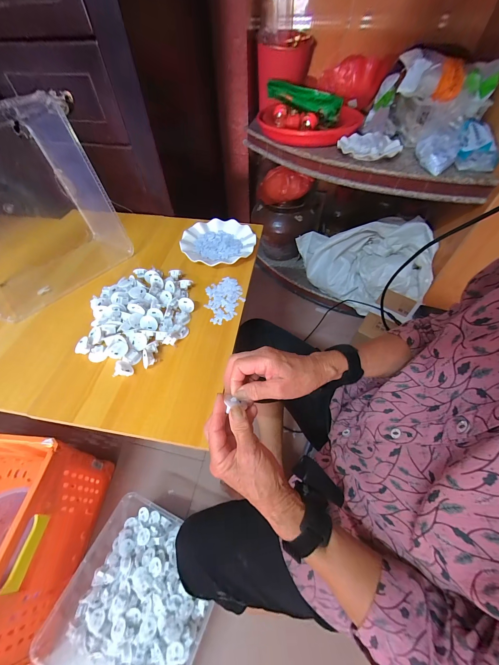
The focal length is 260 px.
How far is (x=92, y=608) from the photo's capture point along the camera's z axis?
1.824 ft

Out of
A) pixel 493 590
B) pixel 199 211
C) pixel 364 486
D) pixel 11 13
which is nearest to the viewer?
pixel 493 590

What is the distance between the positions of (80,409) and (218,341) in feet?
0.82

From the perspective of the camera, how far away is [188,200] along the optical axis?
4.310ft

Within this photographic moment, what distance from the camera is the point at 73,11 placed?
47.0cm

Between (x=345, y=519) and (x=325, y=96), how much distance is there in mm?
1113

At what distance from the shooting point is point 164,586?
1.825 feet

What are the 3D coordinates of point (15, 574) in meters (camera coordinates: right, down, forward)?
(-0.448, 0.463, 0.487)

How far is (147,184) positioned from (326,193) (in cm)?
87.9

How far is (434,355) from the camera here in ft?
0.99

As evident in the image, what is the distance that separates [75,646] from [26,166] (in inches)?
40.87

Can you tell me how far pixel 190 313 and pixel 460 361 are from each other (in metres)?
0.43

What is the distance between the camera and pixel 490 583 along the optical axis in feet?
0.61

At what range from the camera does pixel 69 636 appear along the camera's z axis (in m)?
0.54

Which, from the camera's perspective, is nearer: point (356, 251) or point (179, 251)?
point (179, 251)

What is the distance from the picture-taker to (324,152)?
2.608 ft

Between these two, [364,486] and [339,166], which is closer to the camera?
[364,486]

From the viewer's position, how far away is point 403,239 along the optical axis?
96.0 centimetres

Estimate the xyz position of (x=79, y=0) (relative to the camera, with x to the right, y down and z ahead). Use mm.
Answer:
(-301, -588, 452)

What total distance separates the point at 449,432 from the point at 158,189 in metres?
0.83

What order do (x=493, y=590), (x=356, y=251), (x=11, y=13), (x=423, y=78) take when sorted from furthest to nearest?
(x=356, y=251)
(x=423, y=78)
(x=11, y=13)
(x=493, y=590)

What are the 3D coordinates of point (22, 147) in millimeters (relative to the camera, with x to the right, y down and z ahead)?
(-485, -394, 544)

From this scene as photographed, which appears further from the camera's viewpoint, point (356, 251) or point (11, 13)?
point (356, 251)
